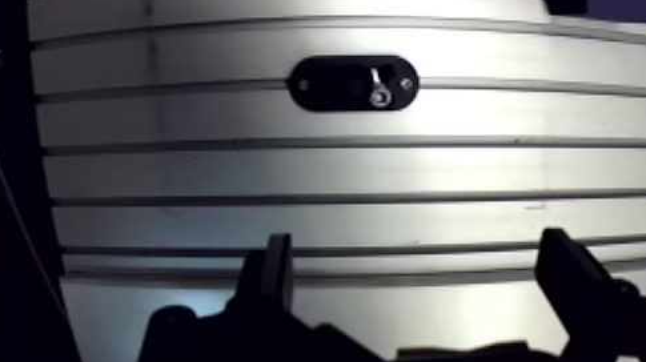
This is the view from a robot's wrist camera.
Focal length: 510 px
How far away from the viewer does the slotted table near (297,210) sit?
About 0.445 m
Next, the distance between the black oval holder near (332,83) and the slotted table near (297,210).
About 0.117 m
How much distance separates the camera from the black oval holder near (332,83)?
About 0.397 m
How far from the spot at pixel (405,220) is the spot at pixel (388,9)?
About 0.182 m
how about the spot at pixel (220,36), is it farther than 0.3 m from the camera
Yes
